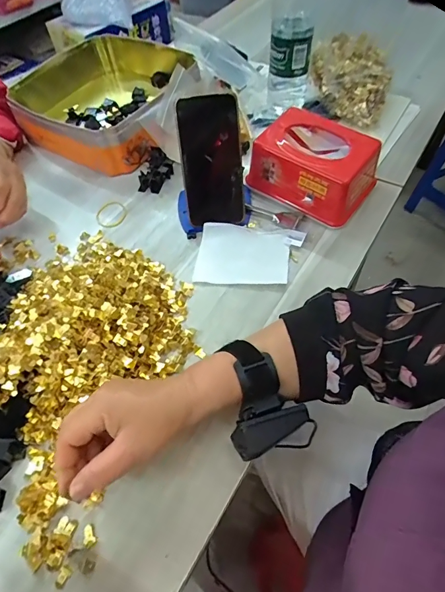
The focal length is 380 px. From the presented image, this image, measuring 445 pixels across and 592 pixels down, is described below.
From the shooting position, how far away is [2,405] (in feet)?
1.21

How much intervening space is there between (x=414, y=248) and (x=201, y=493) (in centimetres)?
115.9

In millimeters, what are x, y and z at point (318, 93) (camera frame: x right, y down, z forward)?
(157, -331, 626)

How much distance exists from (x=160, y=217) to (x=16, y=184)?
189 millimetres

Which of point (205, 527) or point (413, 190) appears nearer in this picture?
point (205, 527)

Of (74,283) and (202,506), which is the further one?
(74,283)

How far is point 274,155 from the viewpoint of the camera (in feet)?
1.61

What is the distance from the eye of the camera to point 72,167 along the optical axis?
0.63 m

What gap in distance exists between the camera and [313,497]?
0.48 meters

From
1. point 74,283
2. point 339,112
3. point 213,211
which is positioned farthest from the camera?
point 339,112

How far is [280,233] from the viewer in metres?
0.50

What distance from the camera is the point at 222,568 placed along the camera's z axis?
0.86m

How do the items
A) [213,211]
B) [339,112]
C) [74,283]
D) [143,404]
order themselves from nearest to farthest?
1. [143,404]
2. [74,283]
3. [213,211]
4. [339,112]

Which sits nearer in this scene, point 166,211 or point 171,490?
point 171,490

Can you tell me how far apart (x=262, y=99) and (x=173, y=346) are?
483mm

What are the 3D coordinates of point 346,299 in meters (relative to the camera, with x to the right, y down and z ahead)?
(0.117, 0.003, 0.364)

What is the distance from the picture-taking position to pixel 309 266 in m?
0.47

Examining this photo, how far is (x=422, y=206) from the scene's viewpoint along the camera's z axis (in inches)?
52.01

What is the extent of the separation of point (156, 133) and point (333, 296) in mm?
360

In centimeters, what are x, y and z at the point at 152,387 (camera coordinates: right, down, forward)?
(-5.9, 7.7, 32.1)

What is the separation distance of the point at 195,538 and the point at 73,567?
0.10m

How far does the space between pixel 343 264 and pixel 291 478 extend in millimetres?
281

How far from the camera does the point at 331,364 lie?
1.104 feet
